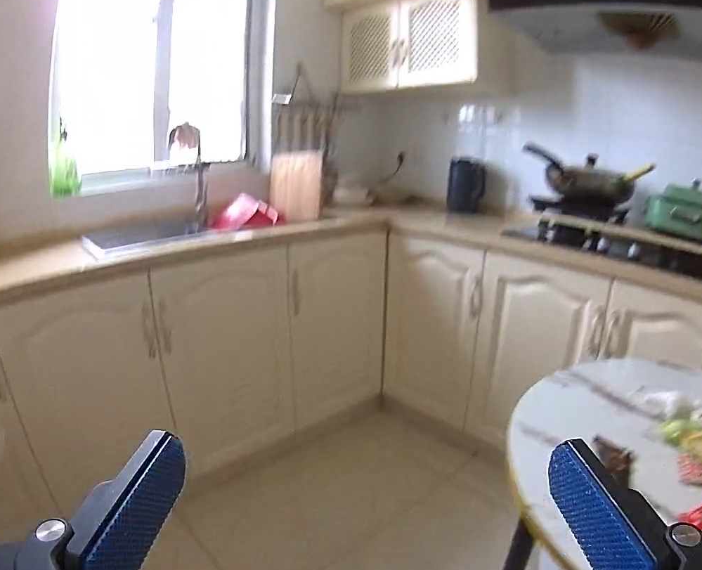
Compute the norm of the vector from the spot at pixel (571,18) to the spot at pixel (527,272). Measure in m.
about 0.855 m
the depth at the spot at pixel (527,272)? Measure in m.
about 1.301 m
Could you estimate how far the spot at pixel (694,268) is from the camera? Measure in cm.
about 106.1 cm
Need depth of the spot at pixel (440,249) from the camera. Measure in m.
about 1.530 m
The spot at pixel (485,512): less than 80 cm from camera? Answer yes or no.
no
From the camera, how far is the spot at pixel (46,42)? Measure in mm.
about 1171 mm
